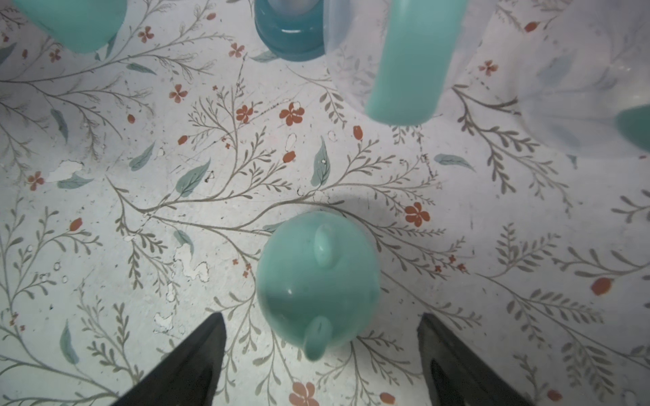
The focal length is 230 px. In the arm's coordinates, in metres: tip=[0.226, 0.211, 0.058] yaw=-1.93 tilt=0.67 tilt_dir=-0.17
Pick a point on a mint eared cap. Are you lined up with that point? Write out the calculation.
Mint eared cap: pixel (317, 278)
Spot straight below the gripper: (323, 328)
Error right in the picture ≈ -0.002 m
Error up in the picture ≈ 0.020 m
Picture right, in the arm's axes = (cos(yaw), sin(yaw)) = (cos(-1.93), sin(-1.93)) = (-0.352, -0.936)
Picture up, in the arm's axes = (-sin(yaw), cos(yaw)) = (0.936, -0.352)
Move = error right · picture right + error up · picture up = -0.002 · (-0.352, -0.936) + 0.020 · (0.936, -0.352) = (0.019, -0.005) m
New position = tip + move = (0.226, 0.211) + (0.019, -0.005) = (0.245, 0.206) m
Distance to move = √(0.019² + (-0.005)²) = 0.01965 m
Lined up (within 0.02 m)? 0.01965 < 0.02, so yes
